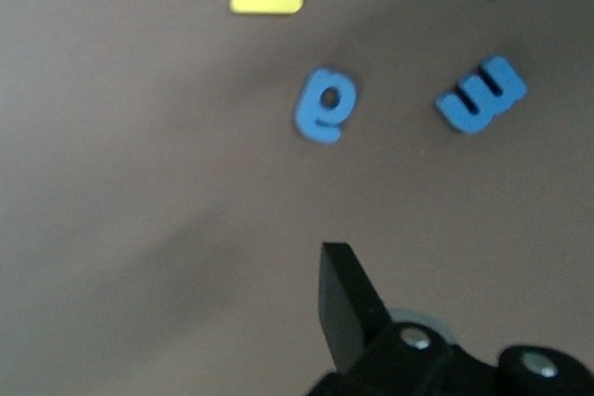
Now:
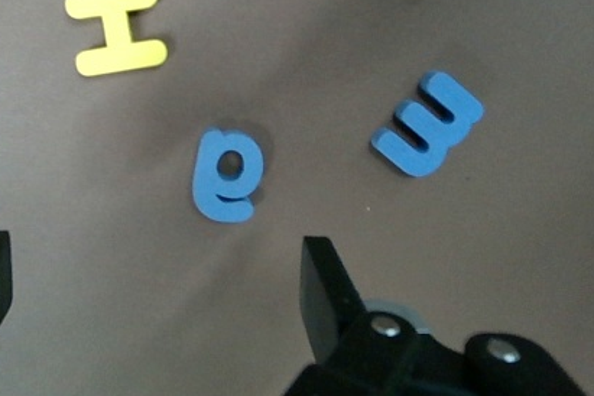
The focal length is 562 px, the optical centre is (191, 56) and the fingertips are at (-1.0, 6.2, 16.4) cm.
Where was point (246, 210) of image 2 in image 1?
[334, 134]
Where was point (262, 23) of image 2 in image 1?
out of view
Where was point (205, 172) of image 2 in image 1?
[310, 100]
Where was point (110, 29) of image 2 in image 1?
out of view
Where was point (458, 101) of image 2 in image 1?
[508, 81]
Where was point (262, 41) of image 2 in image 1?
[372, 8]
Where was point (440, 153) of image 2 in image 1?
[486, 119]
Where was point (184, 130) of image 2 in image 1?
[299, 65]
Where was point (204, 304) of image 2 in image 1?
[286, 202]
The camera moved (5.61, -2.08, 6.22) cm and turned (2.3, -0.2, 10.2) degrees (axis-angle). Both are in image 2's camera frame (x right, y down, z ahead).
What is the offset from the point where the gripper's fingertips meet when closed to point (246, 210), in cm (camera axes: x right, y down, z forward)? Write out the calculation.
In image 1: (334, 134)
Lens distortion: small
With the camera's turn undone = (334, 134) rotated by (-2.3, 0.2, -10.2) degrees = (351, 130)
Parallax in x = 351 - 246 = 105 px
Pixels from centre = 351 - 191 = 160 px
Depth = (focal length * move right - pixels from centre * move ahead) / parallax = (562 * 5.61 - 160 * 6.22) / 105 = (3152.82 - 995.2) / 105 = 2157.62 / 105 = 20.5 cm
Right of the camera = (x - centre x) * depth / focal length = (246 - 191) * 20.5 / 562 = 2.0 cm
Down from the camera = (y - centre y) * depth / focal length = (210 - 56) * 20.5 / 562 = 5.6 cm
From the fingertips = (right, down, depth) - fingertips = (2.0, 5.6, 20.5) - (-1.0, 6.2, 16.4) = (3.0, -0.6, 4.1) cm
Would the fingertips close on that exact spot? no
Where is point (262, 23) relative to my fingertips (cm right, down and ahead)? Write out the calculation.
In image 1: out of view, so can't triangulate
Estimated depth ~ 20.2 cm
Right of the camera = (x - centre x) * depth / focal length = (262 - 191) * 20.2 / 562 = 2.6 cm
Down from the camera = (y - centre y) * depth / focal length = (23 - 56) * 20.2 / 562 = -1.2 cm
From the fingertips = (right, down, depth) - fingertips = (2.6, -1.2, 20.2) - (-1.0, 6.2, 16.4) = (3.6, -7.4, 3.8) cm
Would the fingertips close on that exact spot? no
